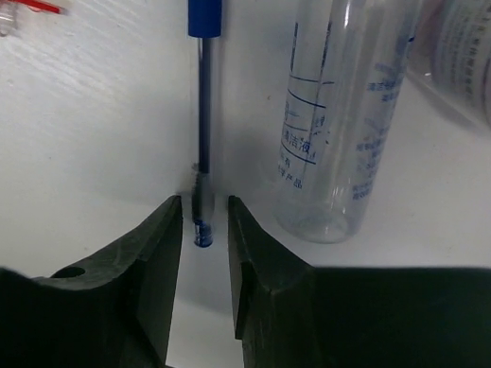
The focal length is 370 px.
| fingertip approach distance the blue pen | 0.023 metres |
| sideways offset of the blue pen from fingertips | Right by 0.002 metres |
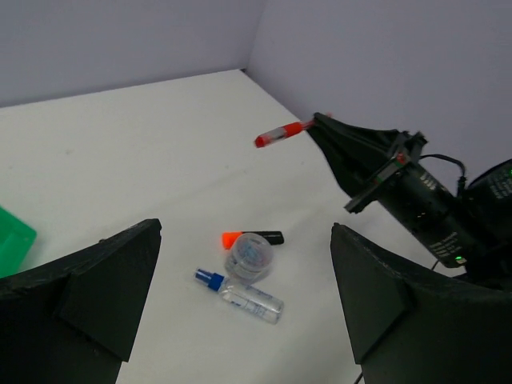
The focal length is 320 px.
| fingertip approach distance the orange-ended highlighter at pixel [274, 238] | 0.195 metres |
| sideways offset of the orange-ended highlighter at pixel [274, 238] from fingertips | Right by 0.035 metres |
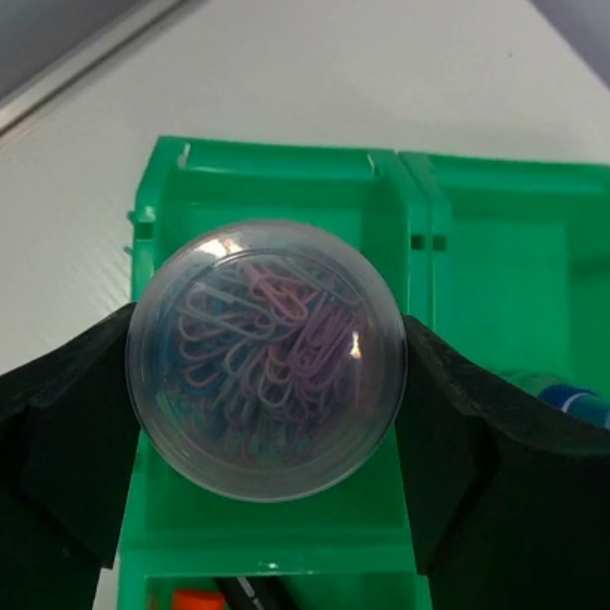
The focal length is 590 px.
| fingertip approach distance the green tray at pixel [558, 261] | 0.130 metres |
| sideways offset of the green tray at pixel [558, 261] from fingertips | Right by 0.157 metres |
